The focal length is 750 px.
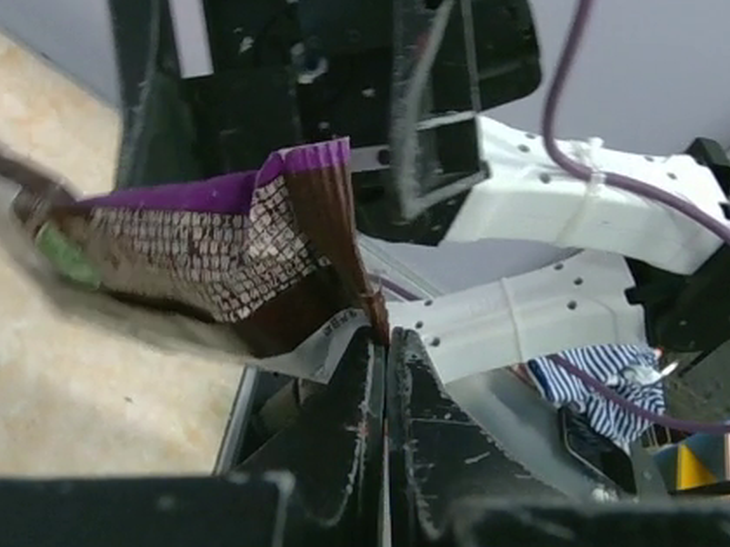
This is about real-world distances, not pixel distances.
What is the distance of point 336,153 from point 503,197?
12.22 inches

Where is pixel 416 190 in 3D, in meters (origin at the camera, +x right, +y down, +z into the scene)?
(0.016, -0.026, 0.228)

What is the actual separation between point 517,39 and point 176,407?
415 mm

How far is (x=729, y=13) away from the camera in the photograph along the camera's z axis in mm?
706

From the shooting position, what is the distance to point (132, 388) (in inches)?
23.57

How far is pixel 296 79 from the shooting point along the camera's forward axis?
0.283 m

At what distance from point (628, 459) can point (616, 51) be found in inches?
24.58

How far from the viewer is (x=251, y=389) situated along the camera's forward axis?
66.7cm

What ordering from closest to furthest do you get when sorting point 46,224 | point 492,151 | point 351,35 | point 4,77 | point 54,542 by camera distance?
point 54,542 < point 46,224 < point 351,35 < point 492,151 < point 4,77

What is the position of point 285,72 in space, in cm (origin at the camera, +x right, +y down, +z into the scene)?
(-2.9, -7.4, 27.4)

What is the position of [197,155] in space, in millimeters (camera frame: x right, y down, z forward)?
(-62, -44, 278)

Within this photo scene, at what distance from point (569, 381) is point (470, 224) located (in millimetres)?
695

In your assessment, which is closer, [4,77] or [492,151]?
[492,151]

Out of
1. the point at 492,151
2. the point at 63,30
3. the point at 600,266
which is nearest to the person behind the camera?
the point at 492,151

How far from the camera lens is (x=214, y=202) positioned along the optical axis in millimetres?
127

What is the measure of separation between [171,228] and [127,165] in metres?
0.106

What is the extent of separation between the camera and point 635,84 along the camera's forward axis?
30.10 inches

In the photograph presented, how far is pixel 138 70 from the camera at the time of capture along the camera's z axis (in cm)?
25.1

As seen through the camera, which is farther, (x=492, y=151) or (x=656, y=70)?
(x=656, y=70)

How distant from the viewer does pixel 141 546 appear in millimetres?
33

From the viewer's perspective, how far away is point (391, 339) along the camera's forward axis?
0.130m

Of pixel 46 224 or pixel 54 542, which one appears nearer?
pixel 54 542

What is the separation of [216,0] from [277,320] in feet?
0.643
